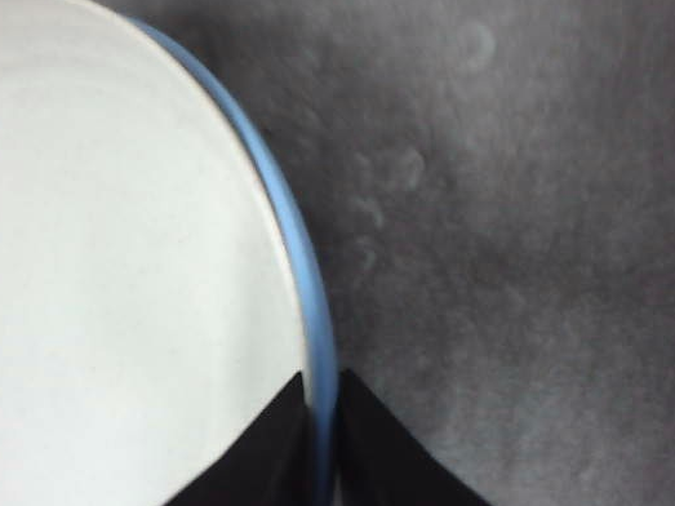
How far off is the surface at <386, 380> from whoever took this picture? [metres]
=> From the viewpoint of this photo, the surface at <386, 380> is 0.178 m away.
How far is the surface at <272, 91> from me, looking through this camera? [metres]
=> From the viewpoint of this photo, the surface at <272, 91> is 0.202 m away.
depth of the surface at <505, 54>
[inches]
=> The z-distance from the camera to the surface at <505, 54> is 7.3 in.
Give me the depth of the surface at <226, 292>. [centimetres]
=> In camera coordinates, the surface at <226, 292> has a depth of 13.0 cm.
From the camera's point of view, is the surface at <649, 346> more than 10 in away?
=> no
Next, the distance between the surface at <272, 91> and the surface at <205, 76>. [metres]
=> The segment joining the surface at <272, 91> and the surface at <205, 76> has a length of 0.086 m.
